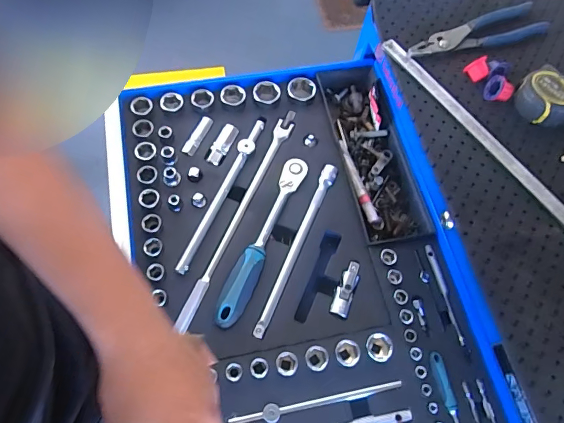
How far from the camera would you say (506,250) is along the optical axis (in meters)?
0.45

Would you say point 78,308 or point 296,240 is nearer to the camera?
point 78,308

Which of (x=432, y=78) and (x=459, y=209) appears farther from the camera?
(x=432, y=78)

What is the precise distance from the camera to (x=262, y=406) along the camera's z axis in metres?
0.44

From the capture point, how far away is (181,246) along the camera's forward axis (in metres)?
0.51

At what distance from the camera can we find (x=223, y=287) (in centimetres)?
48.8

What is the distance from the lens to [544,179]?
1.618 ft

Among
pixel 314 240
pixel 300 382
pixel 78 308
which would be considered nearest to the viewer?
pixel 78 308

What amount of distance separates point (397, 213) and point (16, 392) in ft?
1.57

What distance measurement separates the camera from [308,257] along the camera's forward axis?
1.703 feet

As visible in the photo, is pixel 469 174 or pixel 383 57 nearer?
pixel 469 174

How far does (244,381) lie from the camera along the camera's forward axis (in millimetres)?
441

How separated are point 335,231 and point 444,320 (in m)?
0.17

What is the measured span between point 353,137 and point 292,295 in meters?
0.26

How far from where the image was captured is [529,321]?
416 millimetres

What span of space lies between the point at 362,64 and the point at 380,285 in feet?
1.13

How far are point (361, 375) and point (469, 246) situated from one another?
18.6cm

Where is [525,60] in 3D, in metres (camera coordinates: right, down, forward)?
(0.323, -0.200, 0.564)

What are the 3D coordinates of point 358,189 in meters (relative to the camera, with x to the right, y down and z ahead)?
(0.104, -0.030, 0.567)

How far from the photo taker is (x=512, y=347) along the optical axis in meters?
0.41

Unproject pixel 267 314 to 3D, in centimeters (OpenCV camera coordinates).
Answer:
(-1.8, 12.3, 48.4)

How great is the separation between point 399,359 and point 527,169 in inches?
10.39

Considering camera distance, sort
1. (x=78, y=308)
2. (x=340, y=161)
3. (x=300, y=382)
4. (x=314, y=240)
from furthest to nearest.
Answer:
1. (x=340, y=161)
2. (x=314, y=240)
3. (x=300, y=382)
4. (x=78, y=308)
